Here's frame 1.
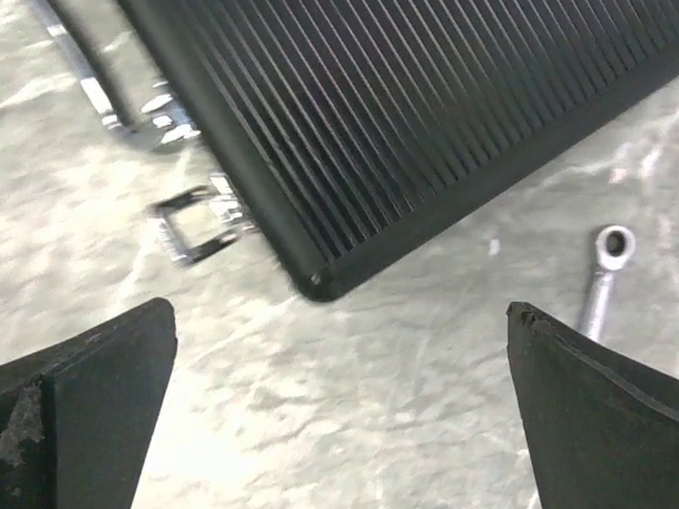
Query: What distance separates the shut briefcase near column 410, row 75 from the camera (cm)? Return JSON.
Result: {"value_cm": 20.8}
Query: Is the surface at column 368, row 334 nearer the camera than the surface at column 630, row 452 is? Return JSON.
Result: {"value": false}
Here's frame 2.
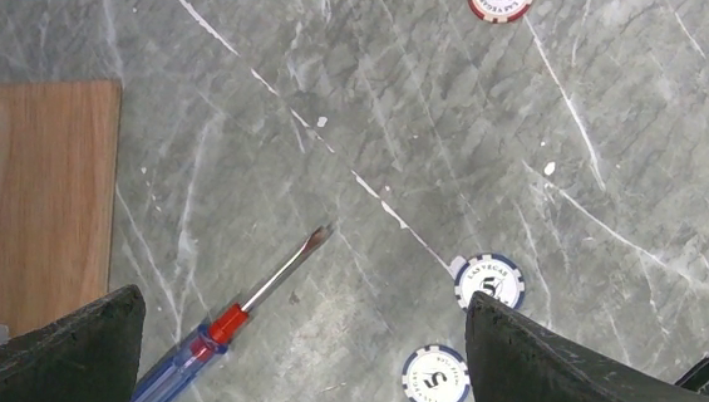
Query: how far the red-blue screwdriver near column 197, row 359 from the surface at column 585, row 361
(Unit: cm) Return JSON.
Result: {"value_cm": 28.0}
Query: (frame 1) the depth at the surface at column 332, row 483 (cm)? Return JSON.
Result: {"value_cm": 28.1}
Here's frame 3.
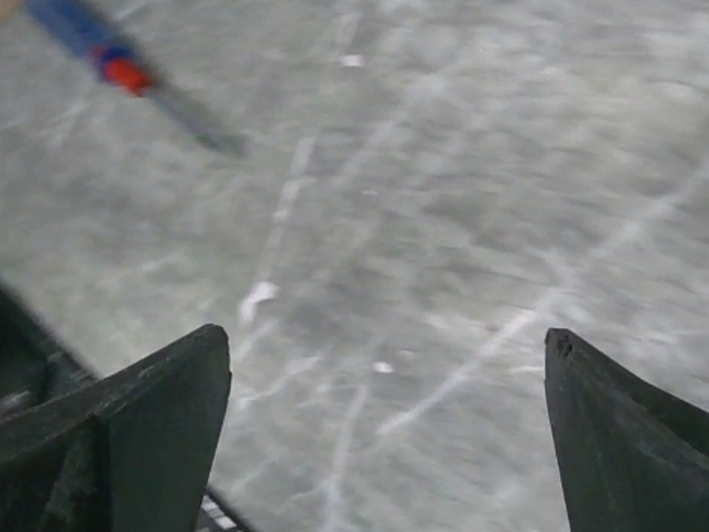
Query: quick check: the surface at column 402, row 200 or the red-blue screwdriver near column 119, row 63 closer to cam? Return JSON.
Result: {"value": "surface at column 402, row 200"}
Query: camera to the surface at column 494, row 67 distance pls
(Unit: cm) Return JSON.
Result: {"value_cm": 26.3}
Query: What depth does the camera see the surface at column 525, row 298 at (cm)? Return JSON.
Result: {"value_cm": 26.5}
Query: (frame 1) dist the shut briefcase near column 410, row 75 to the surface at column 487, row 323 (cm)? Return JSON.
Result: {"value_cm": 13.3}
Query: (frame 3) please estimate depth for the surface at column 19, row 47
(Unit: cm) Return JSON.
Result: {"value_cm": 46.0}
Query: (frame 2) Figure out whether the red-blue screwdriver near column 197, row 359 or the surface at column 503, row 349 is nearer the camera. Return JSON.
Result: {"value": "surface at column 503, row 349"}
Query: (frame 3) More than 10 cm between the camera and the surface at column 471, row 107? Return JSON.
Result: {"value": true}
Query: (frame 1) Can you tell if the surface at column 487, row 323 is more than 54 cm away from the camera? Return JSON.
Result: {"value": false}
